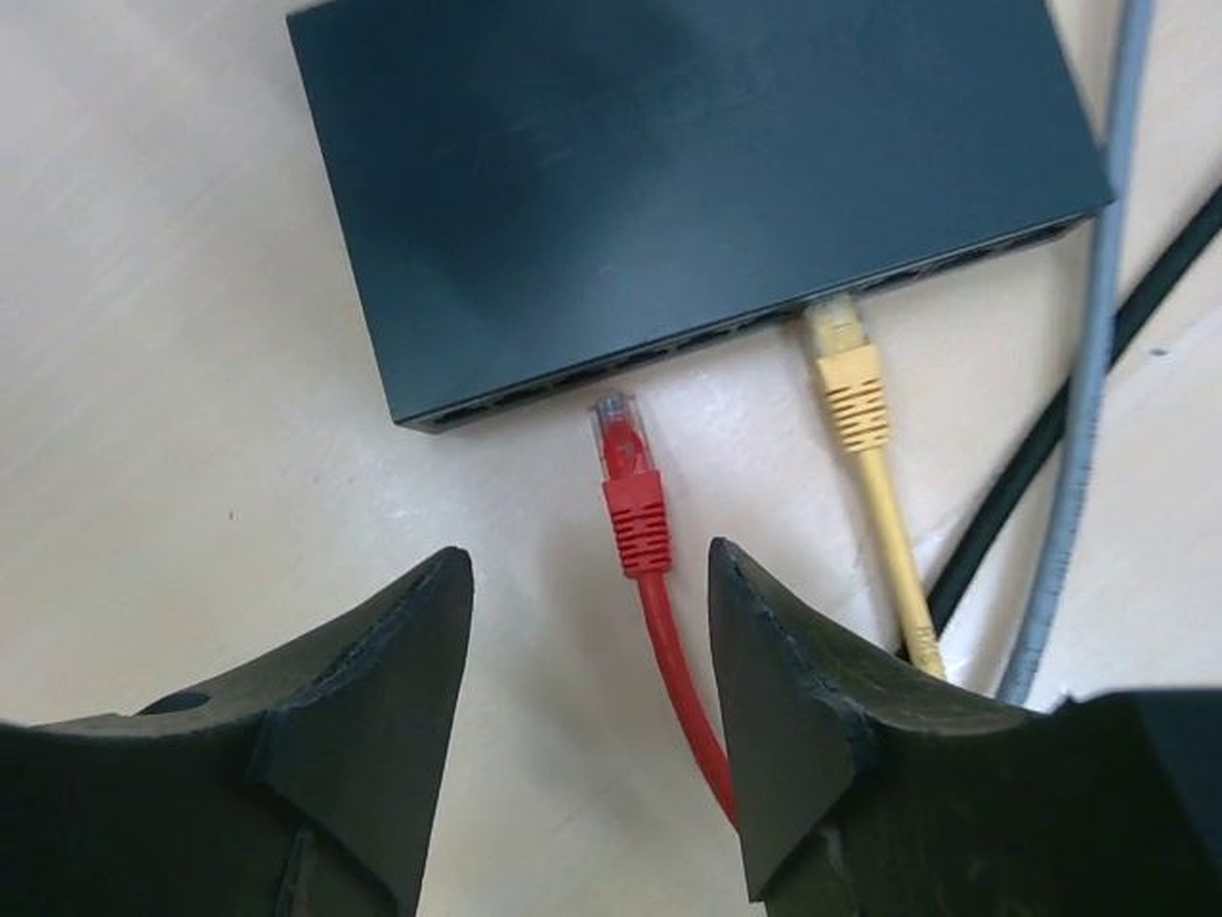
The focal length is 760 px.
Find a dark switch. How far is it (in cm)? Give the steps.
Pixel: (688, 172)
Opposite edges: (342, 226), (1056, 35)
Size in the image = sqrt((1056 - 342)^2 + (226 - 35)^2) = 739 px
True size: about 15.9 cm
Depth = focal length * true size / size in the image = 760 * 15.9 / 739 = 16.4 cm
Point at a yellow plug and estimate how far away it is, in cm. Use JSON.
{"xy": [841, 352], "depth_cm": 17.1}
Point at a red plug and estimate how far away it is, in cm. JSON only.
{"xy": [629, 480], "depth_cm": 17.6}
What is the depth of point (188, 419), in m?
0.194
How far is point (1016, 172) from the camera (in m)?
0.156
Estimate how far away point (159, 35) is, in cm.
20.1
